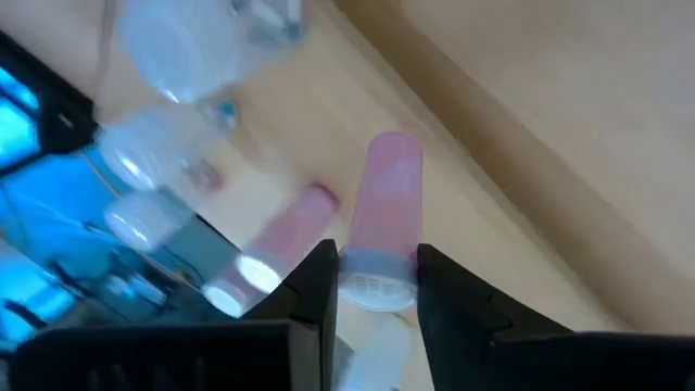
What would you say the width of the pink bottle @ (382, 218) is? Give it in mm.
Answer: 21 mm.
